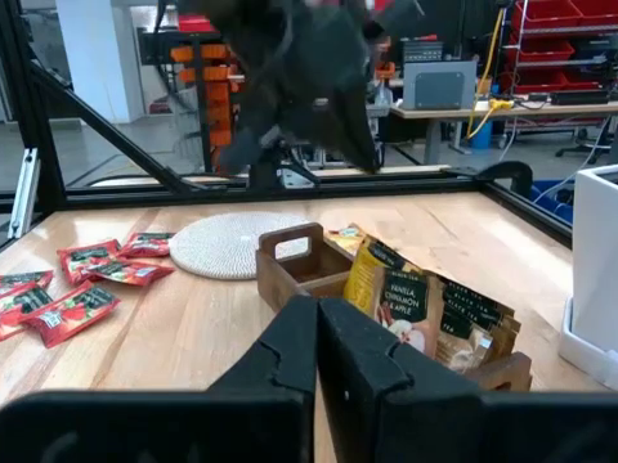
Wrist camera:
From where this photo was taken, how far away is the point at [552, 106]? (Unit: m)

2.34

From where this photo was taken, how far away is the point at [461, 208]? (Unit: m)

0.67

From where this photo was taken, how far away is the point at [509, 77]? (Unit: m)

3.55

